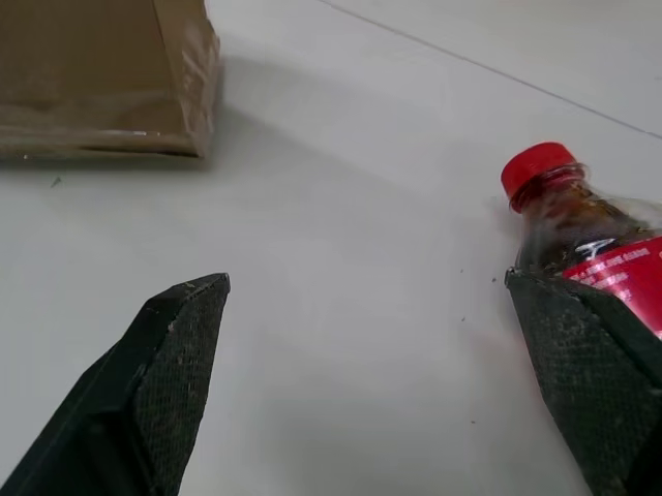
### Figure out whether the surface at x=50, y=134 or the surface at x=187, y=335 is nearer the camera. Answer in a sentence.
Of the surface at x=187, y=335 and the surface at x=50, y=134, the one in front from the camera's view is the surface at x=187, y=335.

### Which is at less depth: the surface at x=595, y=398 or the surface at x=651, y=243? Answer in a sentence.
Weighing the surface at x=595, y=398 against the surface at x=651, y=243 for camera distance, the nearer is the surface at x=595, y=398.

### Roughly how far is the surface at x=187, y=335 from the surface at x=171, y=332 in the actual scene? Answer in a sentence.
The surface at x=187, y=335 and the surface at x=171, y=332 are 0.3 inches apart.

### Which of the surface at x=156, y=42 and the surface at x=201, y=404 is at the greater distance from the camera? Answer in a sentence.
Comparing how far the surface at x=156, y=42 and the surface at x=201, y=404 are from the camera, the farther is the surface at x=156, y=42.

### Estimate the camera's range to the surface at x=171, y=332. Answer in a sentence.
The photo places the surface at x=171, y=332 at a depth of 2.7 inches.

